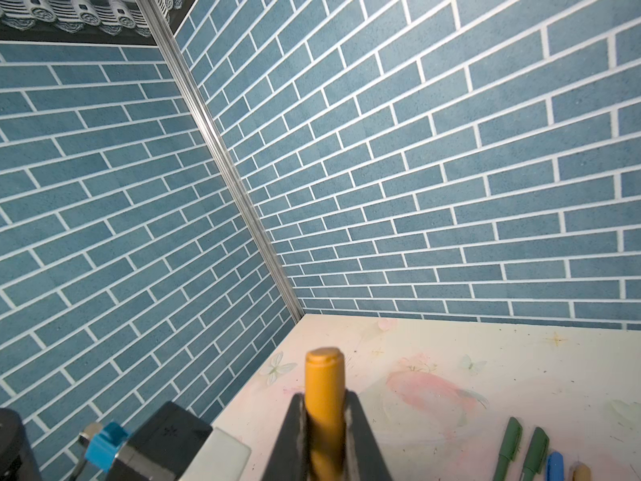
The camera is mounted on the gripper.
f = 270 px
- The orange cap at (323, 366) is how far from the point at (34, 206)?
1) 0.420 m
2) 0.685 m
- 2) 0.685 m
- depth from camera for the orange cap at (323, 366)
1) 0.181 m
2) 0.120 m
3) 0.080 m
- 3) 0.080 m
- Check which of the point at (329, 201) and the point at (399, 421) is farther from the camera.
1) the point at (329, 201)
2) the point at (399, 421)
- 1) the point at (329, 201)
